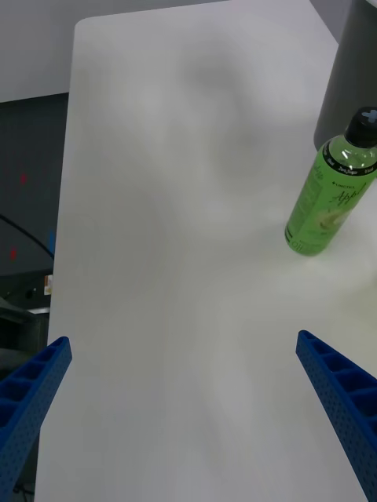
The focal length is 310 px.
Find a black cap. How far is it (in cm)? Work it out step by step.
Pixel: (363, 128)
Edge pixels: (360, 108), (360, 147)
Span in pixels = 147 − 108 = 39 px
True span ≈ 3.3 cm
Depth = focal length × true span ÷ span in pixels = 310 × 3.3 ÷ 39 = 26.2 cm
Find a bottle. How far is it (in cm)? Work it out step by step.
Pixel: (339, 173)
Edge pixels: (313, 163), (360, 196)
Span in pixels = √((360 − 313)² + (196 − 163)²) = 57 px
True span ≈ 5.9 cm
Depth = focal length × true span ÷ span in pixels = 310 × 5.9 ÷ 57 = 32.1 cm
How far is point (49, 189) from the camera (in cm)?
165.9
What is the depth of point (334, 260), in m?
0.430
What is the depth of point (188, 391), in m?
0.353
